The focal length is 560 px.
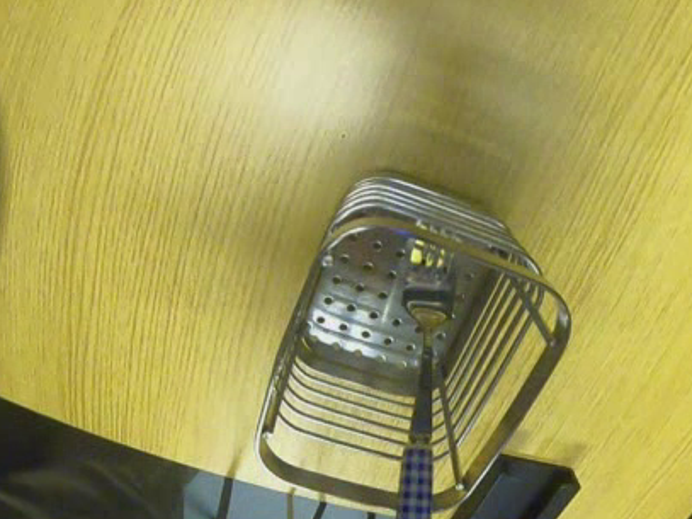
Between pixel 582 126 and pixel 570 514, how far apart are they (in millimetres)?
269

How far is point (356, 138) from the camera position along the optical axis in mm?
241

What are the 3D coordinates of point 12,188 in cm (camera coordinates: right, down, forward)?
(-17.7, -4.8, 25.5)

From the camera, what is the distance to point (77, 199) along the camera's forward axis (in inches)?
10.07

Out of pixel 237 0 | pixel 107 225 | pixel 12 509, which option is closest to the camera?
pixel 237 0

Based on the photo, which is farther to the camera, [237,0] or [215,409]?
[215,409]

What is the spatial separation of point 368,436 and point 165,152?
0.634 feet

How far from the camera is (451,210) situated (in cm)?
21.5

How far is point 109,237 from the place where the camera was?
0.262 m

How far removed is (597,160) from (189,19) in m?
0.201

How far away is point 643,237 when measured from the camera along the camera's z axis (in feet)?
0.795

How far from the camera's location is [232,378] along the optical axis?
28.3 cm

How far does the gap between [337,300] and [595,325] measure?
0.131 metres

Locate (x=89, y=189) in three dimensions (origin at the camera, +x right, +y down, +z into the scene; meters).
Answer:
(-0.128, -0.042, 0.254)

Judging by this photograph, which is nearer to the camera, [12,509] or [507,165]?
[507,165]

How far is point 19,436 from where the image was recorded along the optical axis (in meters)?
0.497

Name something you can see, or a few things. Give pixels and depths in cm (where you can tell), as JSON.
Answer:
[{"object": "fork", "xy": [419, 494], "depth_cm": 16.2}, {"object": "wire cutlery holder", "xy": [410, 349]}, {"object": "table", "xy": [410, 0], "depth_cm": 21.9}]

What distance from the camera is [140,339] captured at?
0.918 ft
